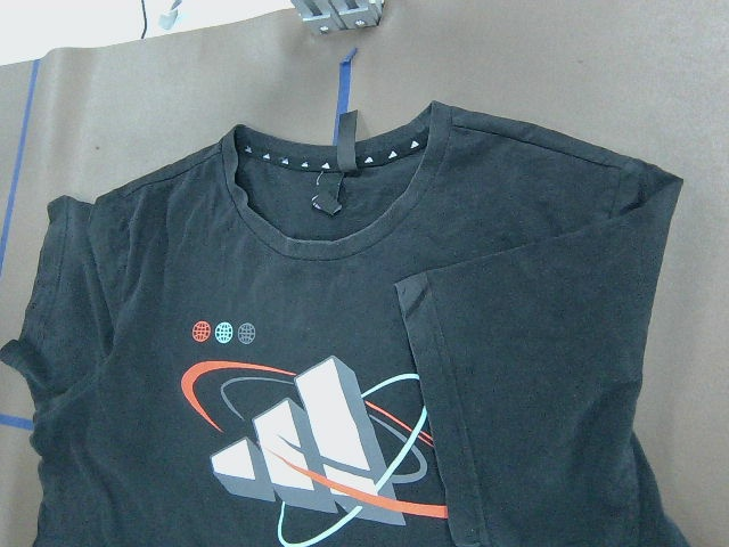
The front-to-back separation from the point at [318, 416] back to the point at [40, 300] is 0.14 m.
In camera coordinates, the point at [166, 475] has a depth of 0.45 m.
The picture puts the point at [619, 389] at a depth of 0.32 m.
